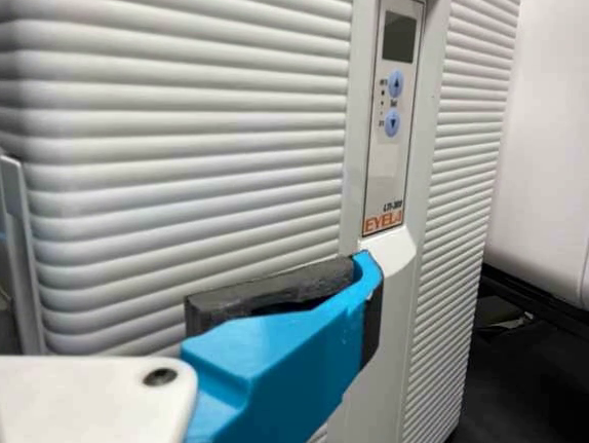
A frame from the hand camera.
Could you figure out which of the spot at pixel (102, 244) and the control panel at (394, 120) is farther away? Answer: control panel at (394, 120)
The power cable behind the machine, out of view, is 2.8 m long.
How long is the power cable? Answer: The power cable is 2.8 m long.
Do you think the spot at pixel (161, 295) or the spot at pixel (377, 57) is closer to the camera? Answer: spot at pixel (161, 295)
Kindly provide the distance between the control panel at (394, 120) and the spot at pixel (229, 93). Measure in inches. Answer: 4.1
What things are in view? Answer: A ribbed white machine with a small screen and buttons, a blue and black gripper, and a white part with a dark hole.
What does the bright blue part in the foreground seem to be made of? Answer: Plastic
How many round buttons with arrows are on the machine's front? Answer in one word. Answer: Two
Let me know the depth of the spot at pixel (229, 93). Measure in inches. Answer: 6.2
